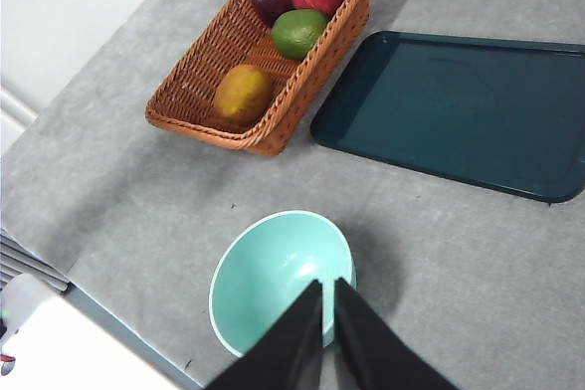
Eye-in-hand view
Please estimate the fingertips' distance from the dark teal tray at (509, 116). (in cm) 33.5 cm
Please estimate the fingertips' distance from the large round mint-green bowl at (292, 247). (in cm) 27.3 cm
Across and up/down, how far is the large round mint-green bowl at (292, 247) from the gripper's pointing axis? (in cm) 3.0 cm left; 12.1 cm down
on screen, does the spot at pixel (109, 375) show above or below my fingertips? below
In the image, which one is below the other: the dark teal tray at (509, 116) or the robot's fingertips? the robot's fingertips
